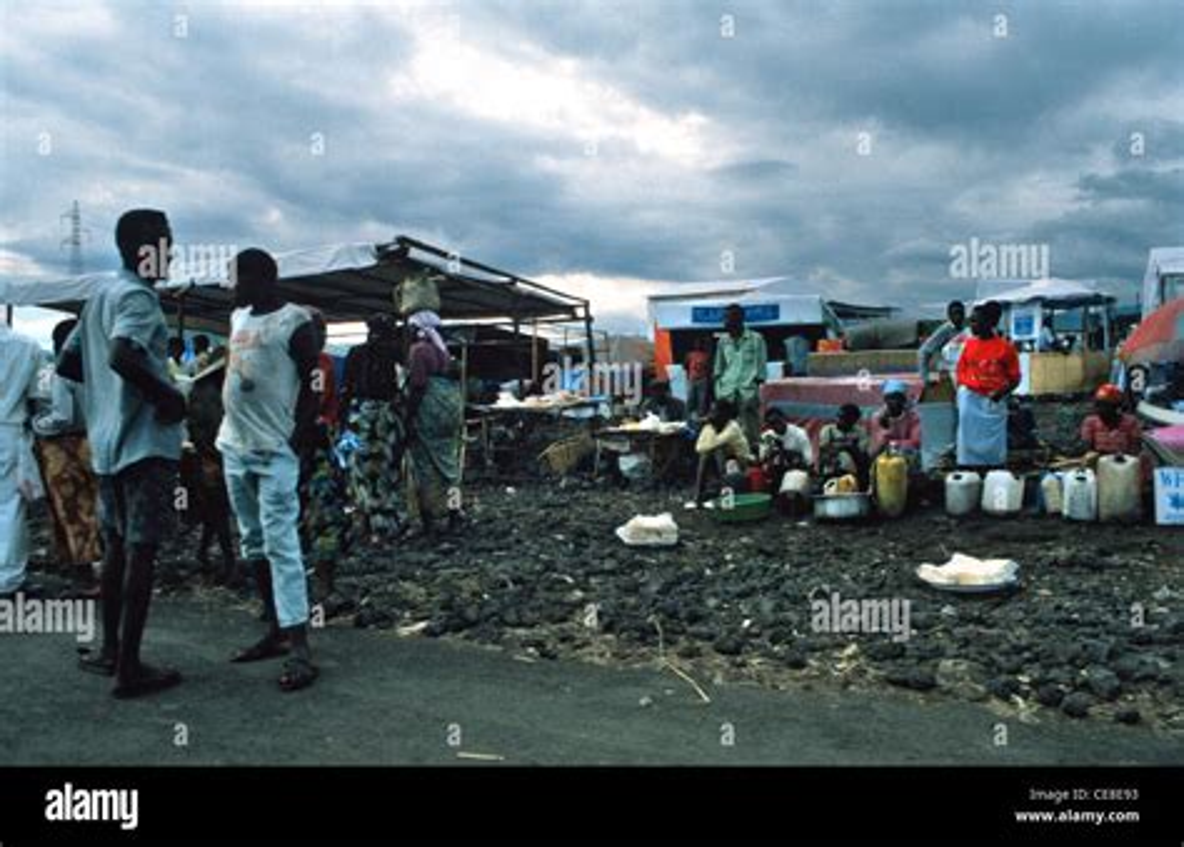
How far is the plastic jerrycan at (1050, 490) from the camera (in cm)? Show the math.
Edge pixels: (1051, 470), (1051, 515)
Real span ~ 39.2 cm
Span in pixels = 515 - 470 = 45 px
Focal length ~ 900 px
Depth = focal length * real span / span in pixels = 900 * 39.2 / 45 = 784.0 cm
